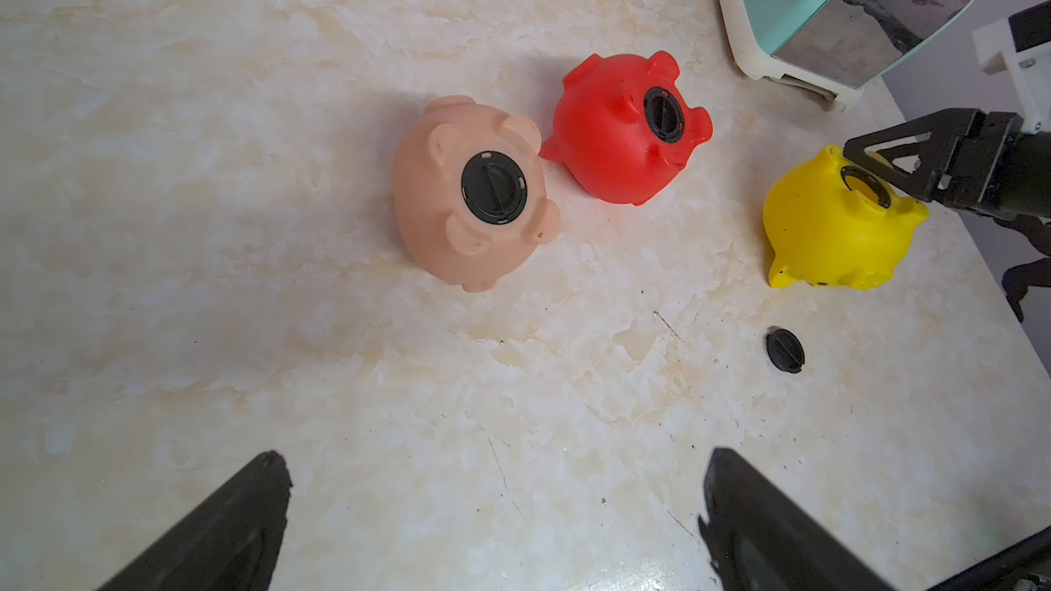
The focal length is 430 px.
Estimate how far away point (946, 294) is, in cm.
50.5
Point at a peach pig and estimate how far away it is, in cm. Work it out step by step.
Position in the image: (471, 196)
Edge pixels: (395, 210), (542, 174)
Span in the image = √((542 - 395)² + (210 - 174)²) = 151 px
True span ≈ 9.6 cm
Depth = focal length · true span / span in the image = 430 · 9.6 / 151 = 27.3 cm
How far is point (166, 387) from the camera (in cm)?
25.8
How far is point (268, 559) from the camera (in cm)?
9.3
